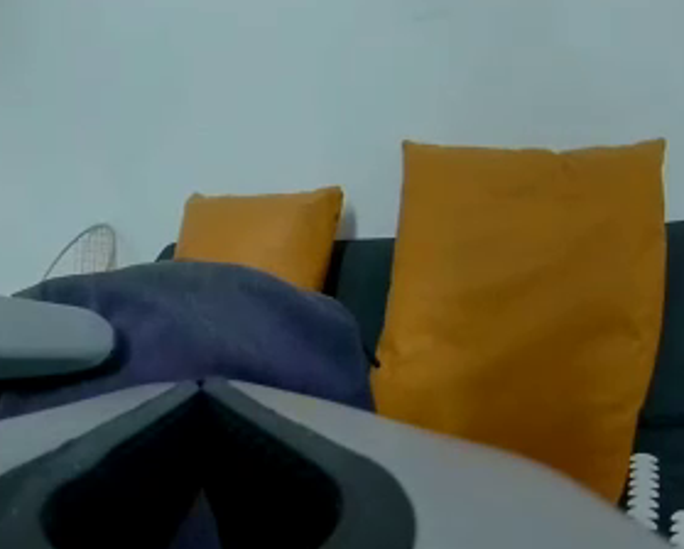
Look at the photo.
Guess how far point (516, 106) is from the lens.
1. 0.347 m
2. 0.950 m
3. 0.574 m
3. 0.574 m

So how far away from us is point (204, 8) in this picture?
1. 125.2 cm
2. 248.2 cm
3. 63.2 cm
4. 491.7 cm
3. 63.2 cm

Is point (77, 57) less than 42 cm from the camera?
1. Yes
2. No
2. No

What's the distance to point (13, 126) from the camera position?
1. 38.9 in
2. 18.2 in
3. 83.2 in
1. 38.9 in

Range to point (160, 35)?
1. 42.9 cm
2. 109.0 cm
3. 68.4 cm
3. 68.4 cm

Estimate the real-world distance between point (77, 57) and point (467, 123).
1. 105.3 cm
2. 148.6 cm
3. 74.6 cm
1. 105.3 cm

